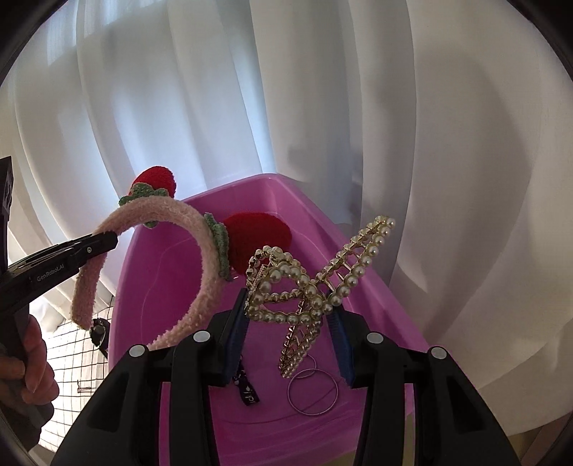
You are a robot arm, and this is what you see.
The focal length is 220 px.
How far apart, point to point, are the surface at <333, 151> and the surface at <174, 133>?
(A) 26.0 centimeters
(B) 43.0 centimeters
(A)
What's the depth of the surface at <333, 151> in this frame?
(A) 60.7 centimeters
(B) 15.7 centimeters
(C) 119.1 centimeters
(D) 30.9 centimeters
(D)
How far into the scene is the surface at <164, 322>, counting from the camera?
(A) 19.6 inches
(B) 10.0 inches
(B)
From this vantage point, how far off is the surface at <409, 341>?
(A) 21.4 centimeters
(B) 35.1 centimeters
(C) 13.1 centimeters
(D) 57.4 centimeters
(C)
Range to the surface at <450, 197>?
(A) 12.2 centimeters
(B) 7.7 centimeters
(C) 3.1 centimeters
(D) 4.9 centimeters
(A)
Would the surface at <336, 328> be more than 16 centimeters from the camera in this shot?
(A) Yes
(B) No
(B)
